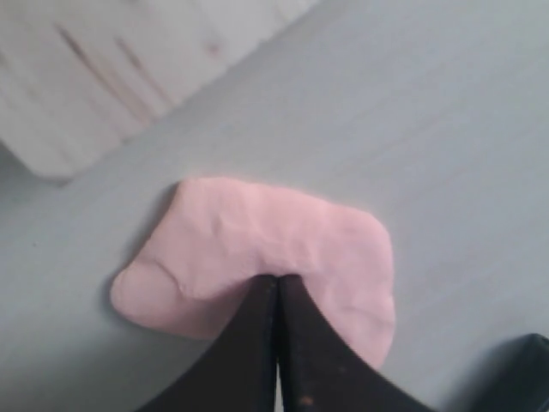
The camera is 111mm above the table.
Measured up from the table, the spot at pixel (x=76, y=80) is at 60mm.
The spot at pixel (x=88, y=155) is 60mm above the table.
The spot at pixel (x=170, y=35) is 60mm above the table.
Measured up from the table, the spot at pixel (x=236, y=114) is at 0mm.
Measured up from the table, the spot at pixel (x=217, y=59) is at 60mm.
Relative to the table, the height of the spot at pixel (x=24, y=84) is 60mm.
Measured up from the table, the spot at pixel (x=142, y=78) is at 60mm.
